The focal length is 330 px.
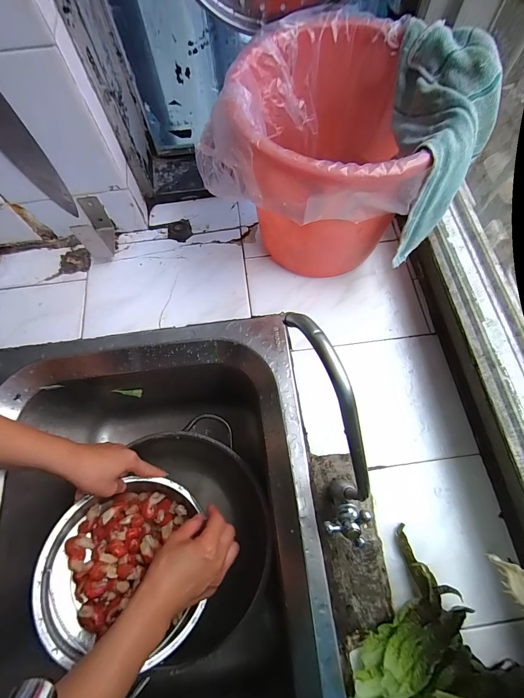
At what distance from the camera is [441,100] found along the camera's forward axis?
285mm

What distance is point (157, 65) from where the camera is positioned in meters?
0.414

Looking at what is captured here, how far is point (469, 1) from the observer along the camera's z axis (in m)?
0.369

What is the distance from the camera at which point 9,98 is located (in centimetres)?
31.3

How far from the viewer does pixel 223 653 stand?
463mm

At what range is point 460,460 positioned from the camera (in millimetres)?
365

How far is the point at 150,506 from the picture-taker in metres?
0.494

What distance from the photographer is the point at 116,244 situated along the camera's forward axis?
19.00 inches

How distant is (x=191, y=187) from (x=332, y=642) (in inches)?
23.02

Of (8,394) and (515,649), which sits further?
(8,394)

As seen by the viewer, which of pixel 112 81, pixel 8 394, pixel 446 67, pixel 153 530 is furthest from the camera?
pixel 153 530

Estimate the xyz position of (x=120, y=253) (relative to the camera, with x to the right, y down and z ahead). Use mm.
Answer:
(-207, -140, 478)

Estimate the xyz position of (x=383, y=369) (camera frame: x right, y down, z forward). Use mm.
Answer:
(151, 25, 404)

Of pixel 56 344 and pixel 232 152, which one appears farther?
pixel 56 344

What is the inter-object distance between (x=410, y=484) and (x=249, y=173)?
36.7 cm

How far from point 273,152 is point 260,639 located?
611 millimetres

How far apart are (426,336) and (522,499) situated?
0.648ft

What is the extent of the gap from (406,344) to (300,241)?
0.624 ft

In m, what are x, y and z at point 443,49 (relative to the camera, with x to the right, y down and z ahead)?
(0.162, -0.267, 0.290)

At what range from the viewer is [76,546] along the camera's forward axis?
1.450 feet

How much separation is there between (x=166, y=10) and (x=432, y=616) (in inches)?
26.82

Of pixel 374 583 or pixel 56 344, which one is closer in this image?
pixel 374 583

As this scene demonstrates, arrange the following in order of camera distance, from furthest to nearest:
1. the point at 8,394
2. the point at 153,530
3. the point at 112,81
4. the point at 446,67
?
the point at 153,530 → the point at 8,394 → the point at 112,81 → the point at 446,67
